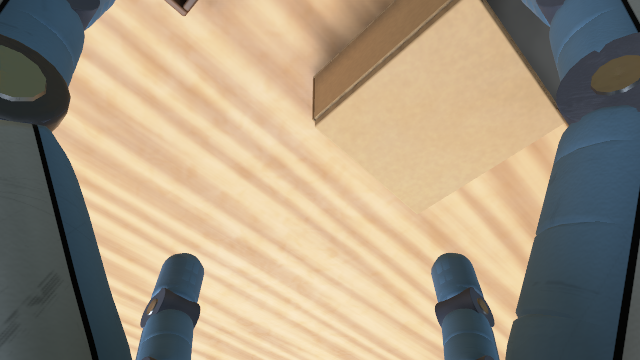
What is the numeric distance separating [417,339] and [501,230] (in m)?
0.32

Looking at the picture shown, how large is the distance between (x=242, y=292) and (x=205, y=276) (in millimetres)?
70

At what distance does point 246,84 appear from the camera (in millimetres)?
428

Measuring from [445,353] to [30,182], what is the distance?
5.28 inches

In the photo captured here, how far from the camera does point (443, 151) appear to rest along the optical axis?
366 millimetres

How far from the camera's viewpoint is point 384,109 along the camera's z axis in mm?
337

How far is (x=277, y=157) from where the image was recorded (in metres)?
0.49

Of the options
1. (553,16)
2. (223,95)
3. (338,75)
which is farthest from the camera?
(223,95)

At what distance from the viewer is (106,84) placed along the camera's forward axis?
0.43m

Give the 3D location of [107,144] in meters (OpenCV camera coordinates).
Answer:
(-0.256, -0.043, 0.476)

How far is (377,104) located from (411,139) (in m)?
0.05

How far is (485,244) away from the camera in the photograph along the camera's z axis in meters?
0.59

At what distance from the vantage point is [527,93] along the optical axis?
1.078ft

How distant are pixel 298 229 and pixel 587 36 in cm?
51.9

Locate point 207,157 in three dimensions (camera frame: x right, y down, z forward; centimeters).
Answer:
(-13.9, -2.8, 48.9)

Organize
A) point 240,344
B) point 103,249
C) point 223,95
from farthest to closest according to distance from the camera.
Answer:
1. point 240,344
2. point 103,249
3. point 223,95

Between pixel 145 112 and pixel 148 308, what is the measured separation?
1.140ft

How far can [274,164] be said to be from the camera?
497 millimetres

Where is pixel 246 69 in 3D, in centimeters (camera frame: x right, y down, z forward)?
(-7.8, -11.7, 41.7)

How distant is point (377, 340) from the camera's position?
772 mm

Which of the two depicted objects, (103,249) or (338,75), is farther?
(103,249)

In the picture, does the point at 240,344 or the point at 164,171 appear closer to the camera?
the point at 164,171

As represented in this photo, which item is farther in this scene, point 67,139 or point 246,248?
point 246,248
